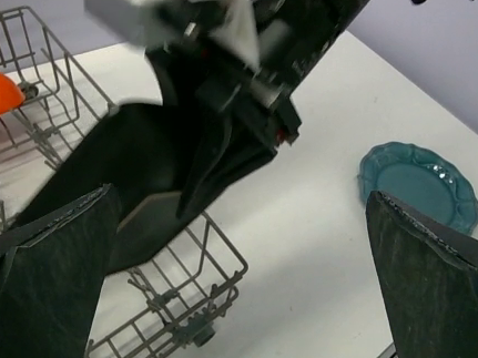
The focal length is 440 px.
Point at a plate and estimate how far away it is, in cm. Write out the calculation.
Location: (412, 173)
Edge pixels: (361, 165), (477, 201)
Size in pixels = √((477 − 361)² + (201 − 165)²) = 121 px
Actual size ≈ 19.9 cm
Distance = focal length × actual size / size in pixels = 440 × 19.9 / 121 = 72.4 cm
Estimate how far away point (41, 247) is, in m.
0.097
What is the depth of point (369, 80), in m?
0.911
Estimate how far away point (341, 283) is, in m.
0.597
